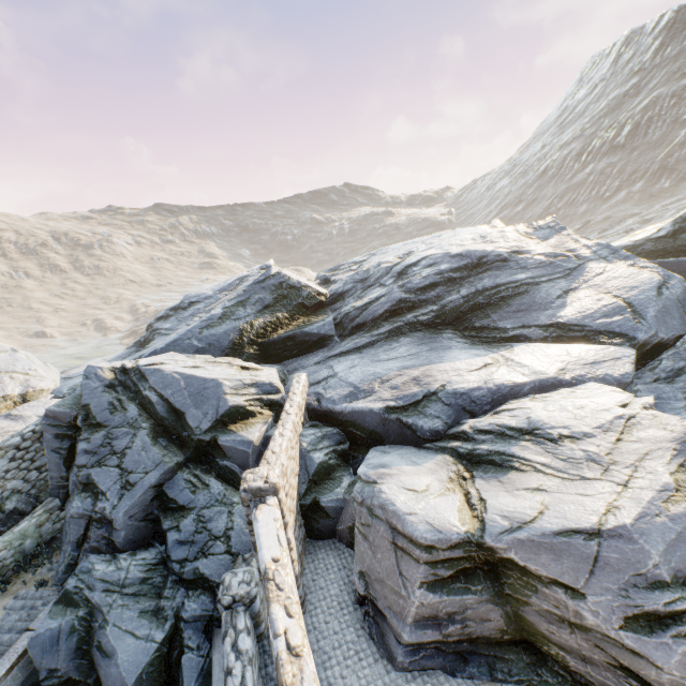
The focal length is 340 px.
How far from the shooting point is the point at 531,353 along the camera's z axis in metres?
10.8

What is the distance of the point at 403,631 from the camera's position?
19.7 feet

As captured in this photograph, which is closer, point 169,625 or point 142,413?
point 169,625

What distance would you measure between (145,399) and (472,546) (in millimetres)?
8817

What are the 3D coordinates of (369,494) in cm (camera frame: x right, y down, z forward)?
(58, 332, 752)

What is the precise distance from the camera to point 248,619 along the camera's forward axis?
246 inches

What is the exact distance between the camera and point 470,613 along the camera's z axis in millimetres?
5758

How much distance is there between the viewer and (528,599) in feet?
17.3

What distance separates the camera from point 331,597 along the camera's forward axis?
7.40m

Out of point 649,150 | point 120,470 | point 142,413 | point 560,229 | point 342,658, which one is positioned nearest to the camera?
point 342,658

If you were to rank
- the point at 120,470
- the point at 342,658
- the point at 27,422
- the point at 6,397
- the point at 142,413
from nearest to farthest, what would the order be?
the point at 342,658 → the point at 120,470 → the point at 142,413 → the point at 27,422 → the point at 6,397

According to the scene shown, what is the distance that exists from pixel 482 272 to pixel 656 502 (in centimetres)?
1125

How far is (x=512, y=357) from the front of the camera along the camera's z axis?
35.3 feet

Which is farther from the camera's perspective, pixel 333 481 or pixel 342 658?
pixel 333 481

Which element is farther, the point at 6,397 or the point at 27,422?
the point at 6,397

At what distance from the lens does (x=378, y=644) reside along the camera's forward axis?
639 cm

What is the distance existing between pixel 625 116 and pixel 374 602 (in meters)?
105

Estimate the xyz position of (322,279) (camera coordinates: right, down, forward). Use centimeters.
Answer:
(-130, -397, 2138)

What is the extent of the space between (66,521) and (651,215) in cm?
7339

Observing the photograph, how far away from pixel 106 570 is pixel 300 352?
30.8 feet

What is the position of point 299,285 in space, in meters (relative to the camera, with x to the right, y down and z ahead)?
(-2.12, -2.80, 16.72)

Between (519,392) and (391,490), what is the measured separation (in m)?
4.51

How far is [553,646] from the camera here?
5309 millimetres
